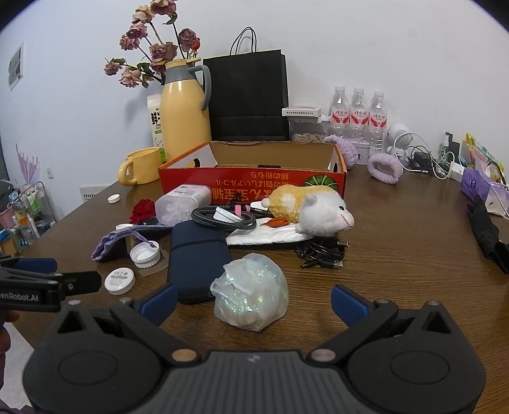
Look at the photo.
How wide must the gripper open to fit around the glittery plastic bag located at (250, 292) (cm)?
About 6.5 centimetres, judging by the image.
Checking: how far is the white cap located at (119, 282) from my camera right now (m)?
0.242 metres or so.
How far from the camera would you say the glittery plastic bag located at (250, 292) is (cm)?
It's 17.3 centimetres away.
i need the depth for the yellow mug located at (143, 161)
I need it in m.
About 0.531 metres.
